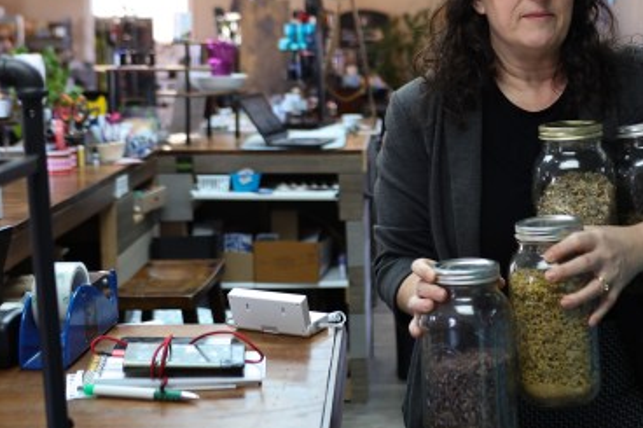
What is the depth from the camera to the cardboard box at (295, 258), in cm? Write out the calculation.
Opposite edges: (252, 260), (329, 260)
True size parallel to the image plane ≈ 30.6 cm
Size in pixels = 329 − 252 = 77 px
Focal length ≈ 1190 px
Depth = focal length × true size / size in pixels = 1190 × 30.6 / 77 = 472.9 cm
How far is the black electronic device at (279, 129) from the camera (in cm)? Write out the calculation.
Opposite edges: (239, 96), (321, 149)
True size parallel to the image plane ≈ 40.2 cm
Size in pixels = √((321 − 239)² + (149 − 96)²) = 98 px
Depth = focal length × true size / size in pixels = 1190 × 40.2 / 98 = 488.1 cm
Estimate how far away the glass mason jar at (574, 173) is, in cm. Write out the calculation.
Opposite edges: (582, 121), (582, 225)
True size parallel to the image plane ≈ 14.3 cm
Size in pixels = 225 − 121 = 104 px
Depth = focal length × true size / size in pixels = 1190 × 14.3 / 104 = 163.6 cm
